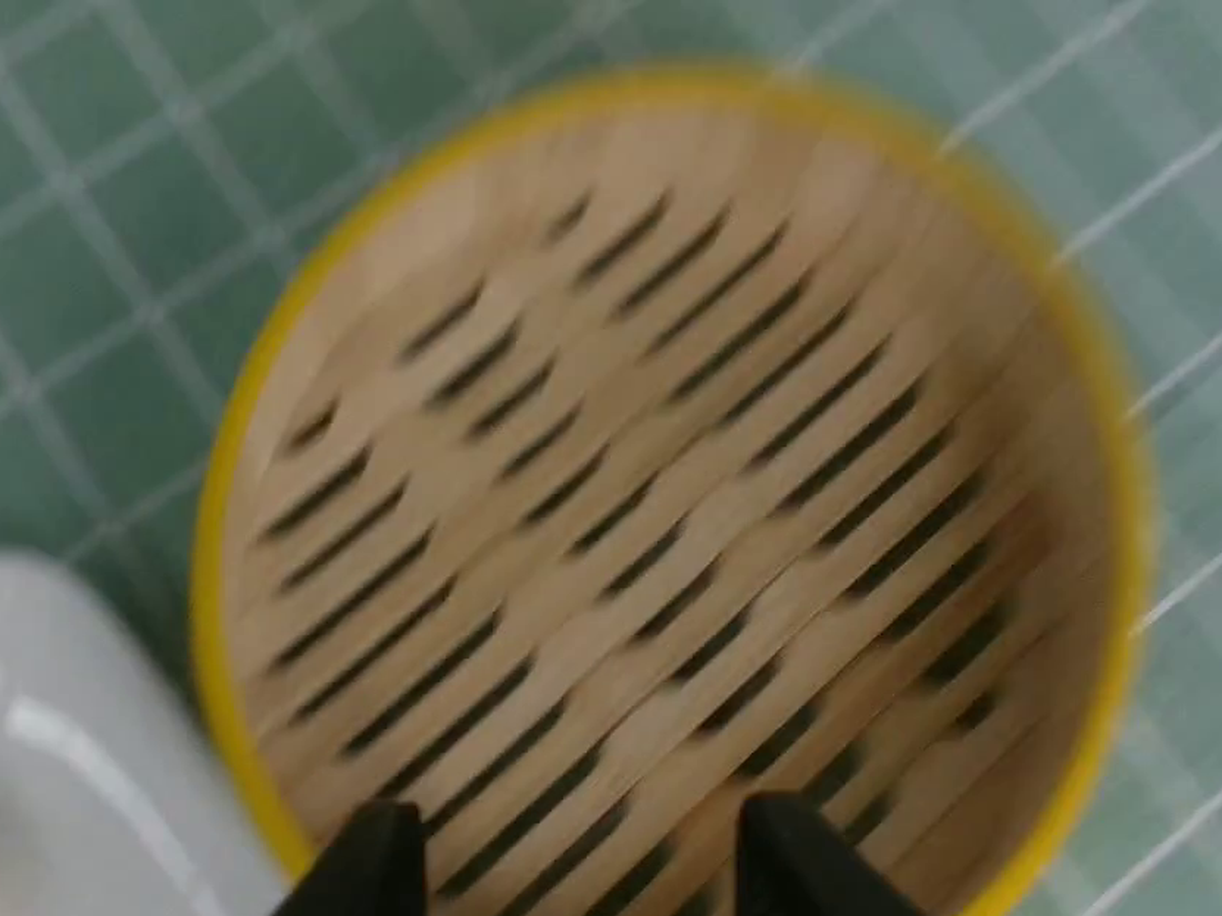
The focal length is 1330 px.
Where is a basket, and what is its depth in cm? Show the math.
Location: (672, 546)
Opposite edges: (229, 763), (1111, 354)
Apparent size = sqrt((1111 - 229)^2 + (763 - 354)^2) = 972 px
Actual size: about 23.7 cm
Depth = focal length * actual size / apparent size = 1330 * 23.7 / 972 = 32.4 cm
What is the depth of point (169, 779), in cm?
32.9
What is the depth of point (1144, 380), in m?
0.37
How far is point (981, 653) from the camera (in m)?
0.33
